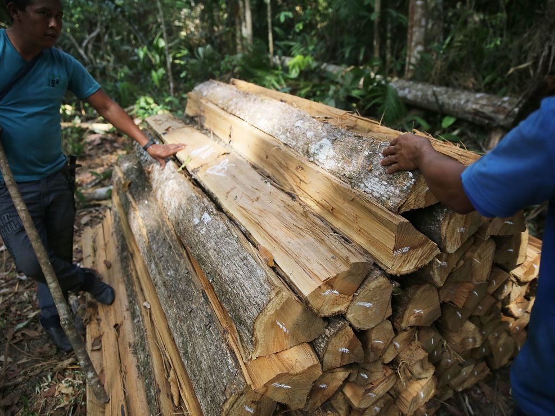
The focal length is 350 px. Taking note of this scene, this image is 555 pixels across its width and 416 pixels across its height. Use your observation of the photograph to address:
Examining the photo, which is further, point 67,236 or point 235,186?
point 67,236

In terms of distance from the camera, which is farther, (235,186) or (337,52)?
(337,52)

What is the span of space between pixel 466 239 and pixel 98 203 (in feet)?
14.8

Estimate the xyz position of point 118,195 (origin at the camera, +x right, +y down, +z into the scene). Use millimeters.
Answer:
(-1592, -122, 3547)

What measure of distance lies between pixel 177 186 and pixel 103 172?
3.31m

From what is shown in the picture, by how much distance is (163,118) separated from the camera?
3734 millimetres

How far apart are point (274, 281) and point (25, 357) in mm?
2523

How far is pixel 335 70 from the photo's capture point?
274 inches

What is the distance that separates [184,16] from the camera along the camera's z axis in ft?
31.7

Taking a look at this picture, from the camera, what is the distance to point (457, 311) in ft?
7.30

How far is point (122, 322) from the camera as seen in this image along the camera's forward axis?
2.80 metres

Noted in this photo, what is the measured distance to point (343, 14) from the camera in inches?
278

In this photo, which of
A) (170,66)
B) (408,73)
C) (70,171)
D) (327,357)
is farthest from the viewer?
(170,66)

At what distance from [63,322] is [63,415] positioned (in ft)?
2.48

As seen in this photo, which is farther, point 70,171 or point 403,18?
point 403,18

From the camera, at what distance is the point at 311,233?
186 cm

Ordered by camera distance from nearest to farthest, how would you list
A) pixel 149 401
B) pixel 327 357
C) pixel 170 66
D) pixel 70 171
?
pixel 327 357 → pixel 149 401 → pixel 70 171 → pixel 170 66

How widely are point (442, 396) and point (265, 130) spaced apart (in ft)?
7.72

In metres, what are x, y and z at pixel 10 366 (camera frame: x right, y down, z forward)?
(-2.09, 1.24, 2.76)

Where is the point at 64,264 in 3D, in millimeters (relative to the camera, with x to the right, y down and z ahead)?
(-1544, 410, 2563)

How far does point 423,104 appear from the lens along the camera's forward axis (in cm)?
541

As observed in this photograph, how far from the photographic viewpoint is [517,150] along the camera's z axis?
3.31 feet

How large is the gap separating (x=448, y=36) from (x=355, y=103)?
8.04 ft
